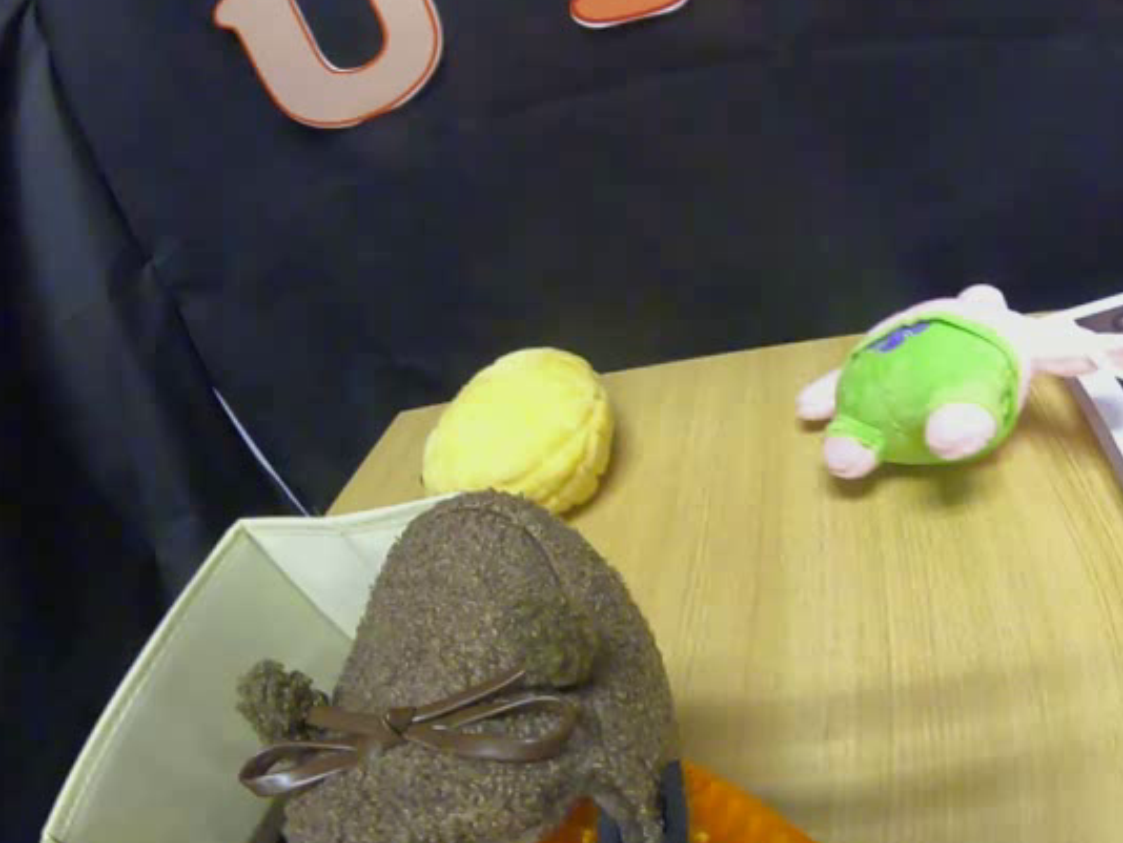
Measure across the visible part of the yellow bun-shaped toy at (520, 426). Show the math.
Actual span ≈ 13.6 cm
Endpoints: (443, 413), (615, 442)
Span in pixels = √((615 − 443)² + (442 − 413)²) = 174 px
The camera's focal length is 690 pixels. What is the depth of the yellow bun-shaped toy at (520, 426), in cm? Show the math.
Depth = focal length × actual span / span in pixels = 690 × 13.6 / 174 = 53.9 cm
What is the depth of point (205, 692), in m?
0.312
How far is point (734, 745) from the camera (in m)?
0.343
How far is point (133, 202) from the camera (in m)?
0.698
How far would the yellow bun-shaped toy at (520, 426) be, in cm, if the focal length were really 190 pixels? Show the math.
Depth = focal length × actual span / span in pixels = 190 × 13.6 / 174 = 14.9 cm
